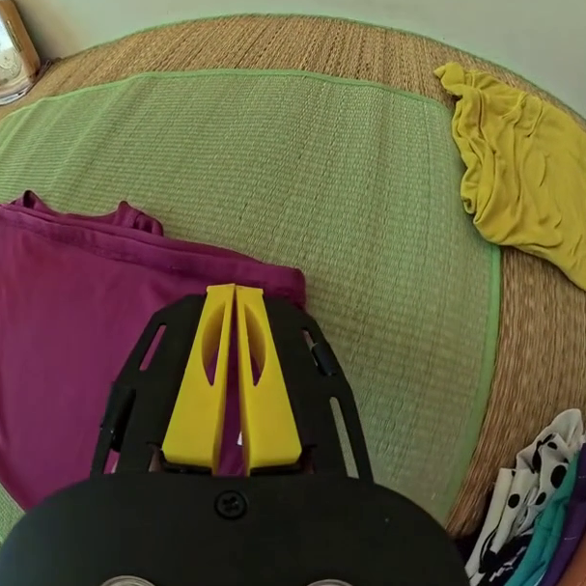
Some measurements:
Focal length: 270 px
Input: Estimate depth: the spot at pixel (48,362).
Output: roughly 19.3 cm
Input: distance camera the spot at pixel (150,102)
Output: roughly 30.5 cm
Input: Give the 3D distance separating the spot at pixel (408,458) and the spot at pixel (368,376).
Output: roughly 7.2 cm
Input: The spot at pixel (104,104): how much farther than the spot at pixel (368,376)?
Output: roughly 12.2 cm
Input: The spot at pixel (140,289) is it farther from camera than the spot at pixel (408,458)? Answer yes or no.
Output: yes
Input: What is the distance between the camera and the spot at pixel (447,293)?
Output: roughly 21.1 cm
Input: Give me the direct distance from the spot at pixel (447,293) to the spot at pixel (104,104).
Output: roughly 55.1 cm
